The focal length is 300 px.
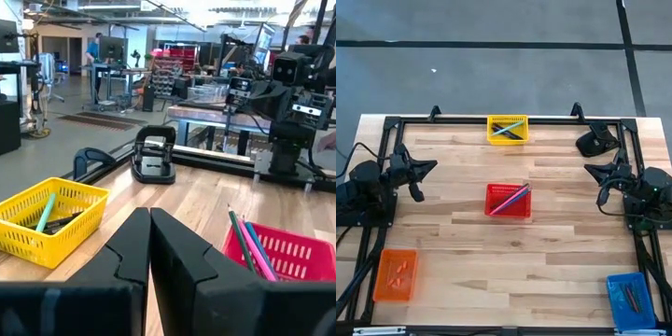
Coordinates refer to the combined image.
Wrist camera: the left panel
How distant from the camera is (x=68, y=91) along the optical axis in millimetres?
5424

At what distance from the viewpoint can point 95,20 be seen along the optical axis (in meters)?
4.885

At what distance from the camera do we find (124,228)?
0.275 ft

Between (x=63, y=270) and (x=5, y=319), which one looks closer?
(x=5, y=319)

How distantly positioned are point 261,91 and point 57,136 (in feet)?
12.812

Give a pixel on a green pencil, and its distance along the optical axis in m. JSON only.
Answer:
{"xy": [43, 214], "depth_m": 0.412}

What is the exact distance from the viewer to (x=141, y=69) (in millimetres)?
5135

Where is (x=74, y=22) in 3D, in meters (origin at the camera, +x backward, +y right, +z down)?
(-4.862, -1.545, -2.435)

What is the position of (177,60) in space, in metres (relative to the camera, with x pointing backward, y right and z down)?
(-5.146, 0.132, -1.809)

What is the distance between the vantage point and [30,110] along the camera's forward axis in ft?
13.780

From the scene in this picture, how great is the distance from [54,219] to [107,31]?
16.854ft

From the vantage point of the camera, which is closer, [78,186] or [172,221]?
[172,221]

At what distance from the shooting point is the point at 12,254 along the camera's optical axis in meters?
0.362

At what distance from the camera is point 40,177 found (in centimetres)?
271.0

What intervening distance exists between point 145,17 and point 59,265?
5.241 metres

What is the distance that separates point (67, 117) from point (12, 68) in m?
1.545

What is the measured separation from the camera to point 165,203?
565 mm

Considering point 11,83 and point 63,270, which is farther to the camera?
point 11,83
